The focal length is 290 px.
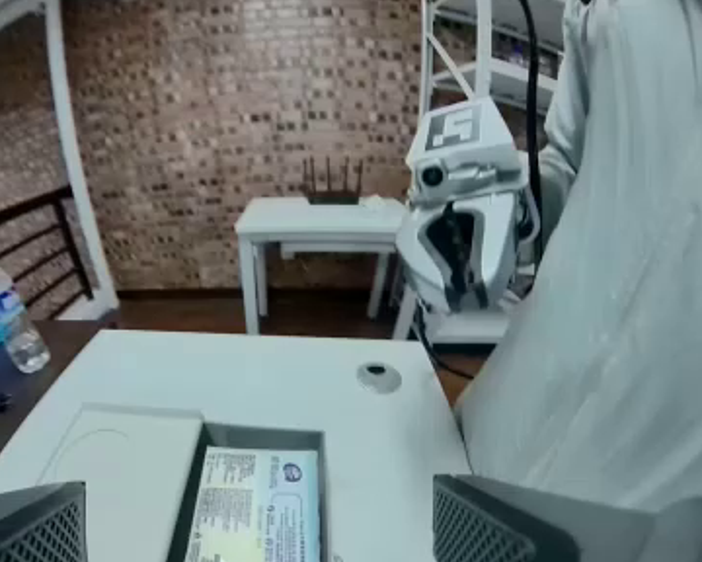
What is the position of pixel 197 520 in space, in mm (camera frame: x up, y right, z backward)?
(-157, -92, -134)

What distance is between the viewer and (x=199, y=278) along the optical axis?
80.58 inches

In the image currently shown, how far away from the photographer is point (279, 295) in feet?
6.782

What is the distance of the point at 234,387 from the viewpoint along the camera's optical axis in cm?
37.4

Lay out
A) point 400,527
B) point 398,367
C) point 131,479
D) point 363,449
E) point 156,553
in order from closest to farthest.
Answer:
point 156,553
point 131,479
point 400,527
point 363,449
point 398,367

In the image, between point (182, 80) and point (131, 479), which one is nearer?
point (131, 479)

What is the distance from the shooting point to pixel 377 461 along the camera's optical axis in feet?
0.999

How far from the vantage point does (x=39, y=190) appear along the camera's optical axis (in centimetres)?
143.9

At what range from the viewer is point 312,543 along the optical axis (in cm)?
14.5

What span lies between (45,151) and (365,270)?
2.476 metres

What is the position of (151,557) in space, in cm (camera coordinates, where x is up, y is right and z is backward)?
(-18.1, -11.9, -10.7)

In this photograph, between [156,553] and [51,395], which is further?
[51,395]

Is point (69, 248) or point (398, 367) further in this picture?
point (69, 248)

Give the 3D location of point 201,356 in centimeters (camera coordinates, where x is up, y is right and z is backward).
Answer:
(-11.7, -23.8, -42.3)

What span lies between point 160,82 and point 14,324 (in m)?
1.927

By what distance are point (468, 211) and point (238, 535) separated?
0.957 ft

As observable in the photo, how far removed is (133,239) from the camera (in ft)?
6.063

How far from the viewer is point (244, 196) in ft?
6.209

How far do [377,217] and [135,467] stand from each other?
135.9cm

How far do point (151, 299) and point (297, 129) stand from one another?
65.36 inches

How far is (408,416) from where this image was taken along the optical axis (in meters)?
0.374

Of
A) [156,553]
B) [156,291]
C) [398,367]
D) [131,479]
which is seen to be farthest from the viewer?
[156,291]

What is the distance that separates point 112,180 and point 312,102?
1.460 m
